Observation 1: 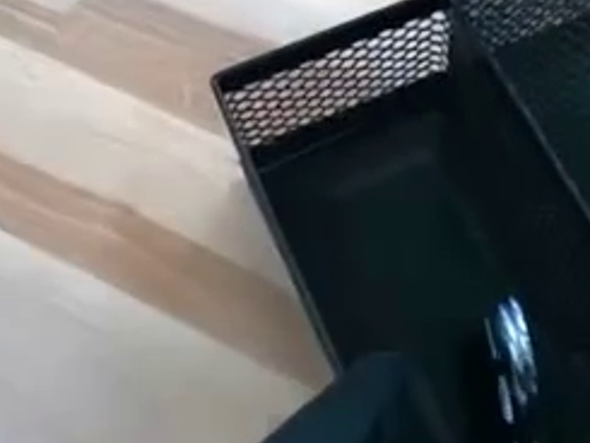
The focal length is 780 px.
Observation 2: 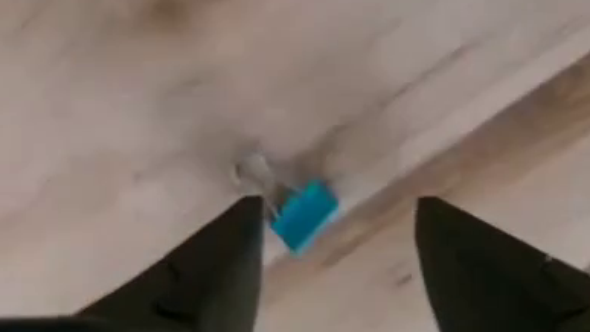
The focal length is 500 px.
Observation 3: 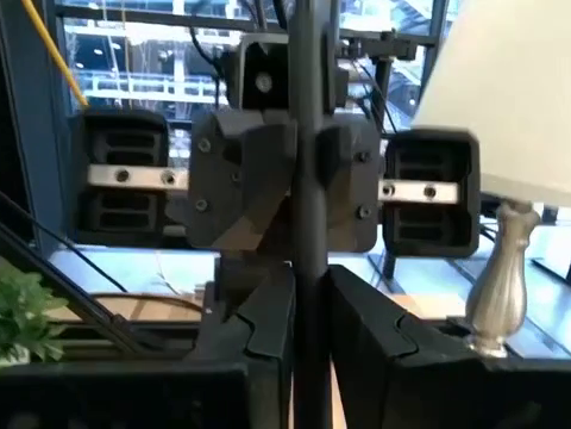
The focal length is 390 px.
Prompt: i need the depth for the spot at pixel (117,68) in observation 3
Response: 117.8 in.

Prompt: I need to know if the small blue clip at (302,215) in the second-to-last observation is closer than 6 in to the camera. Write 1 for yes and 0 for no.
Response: 1

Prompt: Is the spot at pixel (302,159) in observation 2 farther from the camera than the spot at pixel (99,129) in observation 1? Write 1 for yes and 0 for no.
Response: 0

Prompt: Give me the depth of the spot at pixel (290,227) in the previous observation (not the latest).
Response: 4.4 in.

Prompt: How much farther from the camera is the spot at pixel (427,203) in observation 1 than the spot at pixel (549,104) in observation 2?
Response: 2.6 in.

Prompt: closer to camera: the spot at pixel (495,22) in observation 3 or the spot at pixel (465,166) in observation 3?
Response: The spot at pixel (465,166) in observation 3.

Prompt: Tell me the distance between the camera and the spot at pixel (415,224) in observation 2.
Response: 4.3 in.

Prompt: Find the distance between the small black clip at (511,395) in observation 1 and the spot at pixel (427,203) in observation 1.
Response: 2.0 in.

